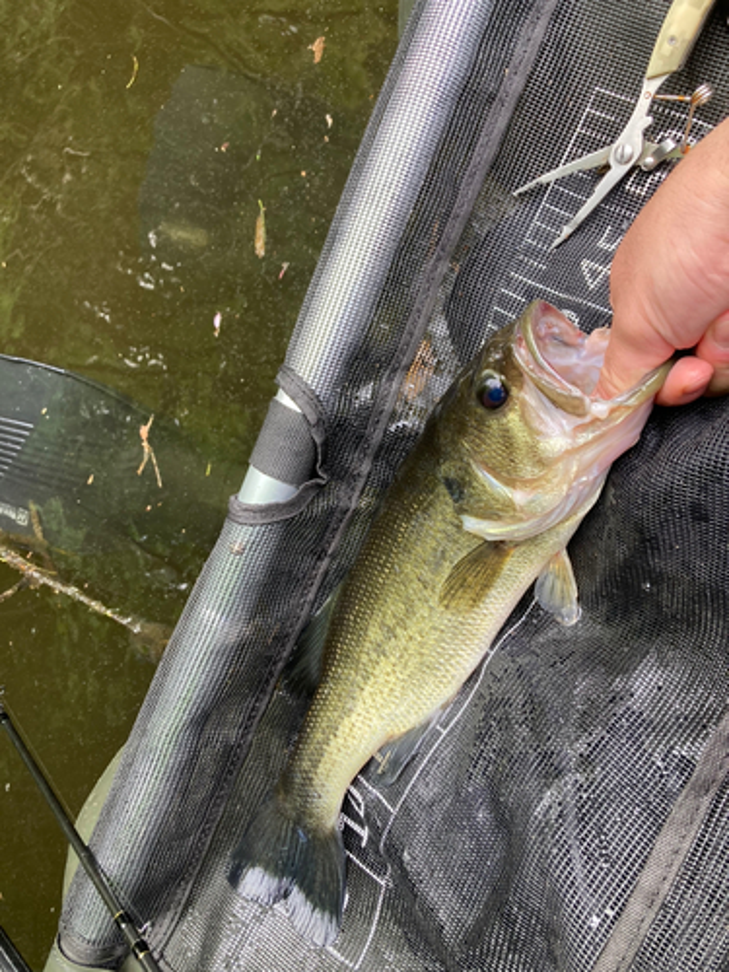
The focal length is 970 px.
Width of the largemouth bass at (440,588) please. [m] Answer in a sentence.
The largemouth bass at (440,588) is roughly 0.102 m across.

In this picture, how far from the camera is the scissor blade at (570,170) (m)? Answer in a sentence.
The scissor blade at (570,170) appears at a camera distance of 0.457 m.

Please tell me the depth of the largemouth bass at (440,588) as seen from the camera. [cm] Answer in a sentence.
The z-distance from the camera to the largemouth bass at (440,588) is 46.0 cm.

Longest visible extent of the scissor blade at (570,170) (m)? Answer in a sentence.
A ruler laid along the scissor blade at (570,170) would read about 0.050 m.

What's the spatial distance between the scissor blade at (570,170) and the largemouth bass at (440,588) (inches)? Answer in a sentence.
Taking depth into account, the scissor blade at (570,170) and the largemouth bass at (440,588) are 8.1 in apart.

